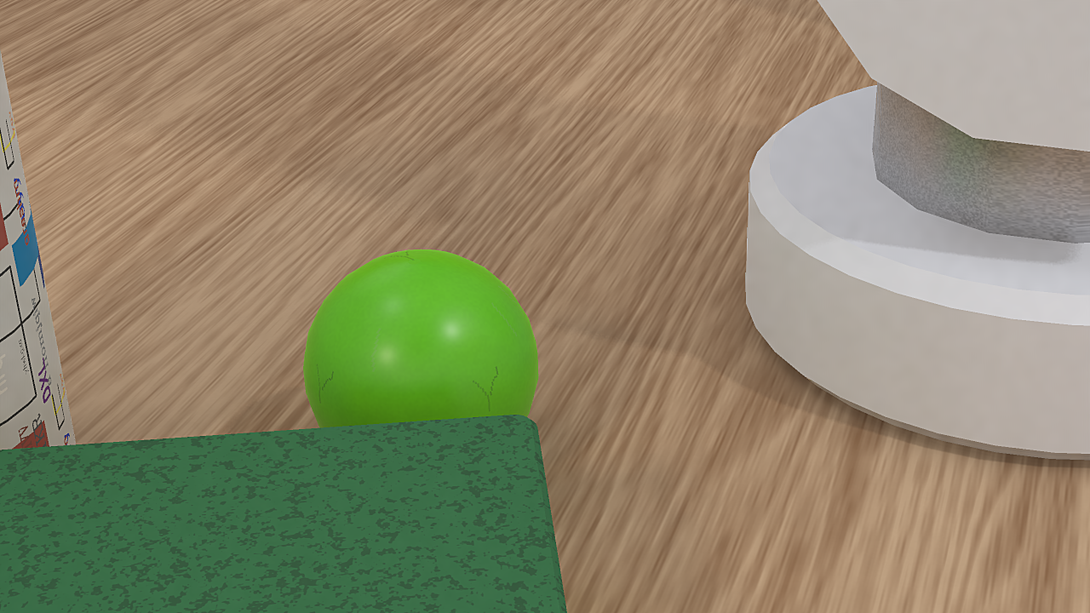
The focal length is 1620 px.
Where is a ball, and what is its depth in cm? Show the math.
Position in the image: (419, 344)
Edge pixels: (307, 341), (531, 329)
Span in pixels = √((531 − 307)² + (341 − 329)²) = 224 px
Actual span ≈ 4.0 cm
Depth = focal length × actual span ÷ span in pixels = 1620 × 4.0 ÷ 224 = 28.9 cm
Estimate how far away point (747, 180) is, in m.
0.42
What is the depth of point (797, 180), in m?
0.34
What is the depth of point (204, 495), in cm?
24.1
